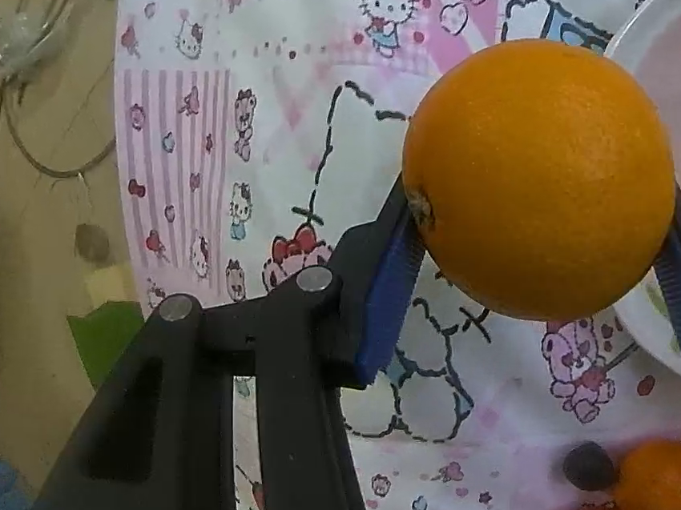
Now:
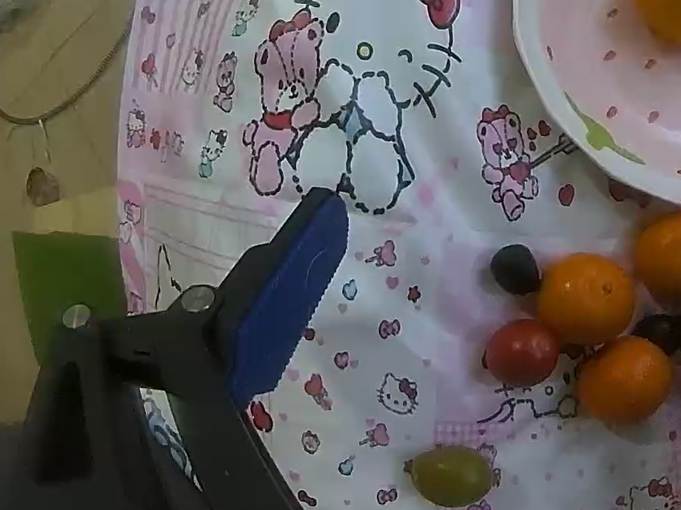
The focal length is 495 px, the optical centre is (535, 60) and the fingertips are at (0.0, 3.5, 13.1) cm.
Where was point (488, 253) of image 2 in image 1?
[560, 452]
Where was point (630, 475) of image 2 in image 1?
out of view
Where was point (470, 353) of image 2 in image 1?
out of view
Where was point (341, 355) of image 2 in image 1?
out of view
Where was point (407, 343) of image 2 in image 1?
out of view
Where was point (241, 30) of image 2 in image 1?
[240, 232]
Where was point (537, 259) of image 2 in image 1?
[609, 453]
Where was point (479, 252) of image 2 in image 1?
[551, 451]
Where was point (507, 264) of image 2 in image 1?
[580, 468]
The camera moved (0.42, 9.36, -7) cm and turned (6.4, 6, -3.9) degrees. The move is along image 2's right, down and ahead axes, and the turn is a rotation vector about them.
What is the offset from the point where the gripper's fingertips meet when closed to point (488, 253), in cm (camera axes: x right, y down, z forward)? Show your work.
In image 1: (560, 452)
Lens distortion: too large to triangulate
Depth by eye ~ 20.5 cm
Right of the camera ~ -2.1 cm
Down from the camera ~ 8.5 cm
Offset = (right, down, depth) - fingertips = (-2.1, 8.5, 20.5) - (0.0, 3.5, 13.1) = (-2.1, 5.0, 7.4) cm
Is that point where the fingertips would close? no
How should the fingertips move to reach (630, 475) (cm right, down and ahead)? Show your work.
In image 1: out of view, so can't triangulate
Depth by eye ~ 16.7 cm
Right of the camera ~ 4.4 cm
Down from the camera ~ 19.5 cm
Offset = (right, down, depth) - fingertips = (4.4, 19.5, 16.7) - (0.0, 3.5, 13.1) = (4.4, 16.0, 3.6) cm
Is that point where the fingertips would close? no
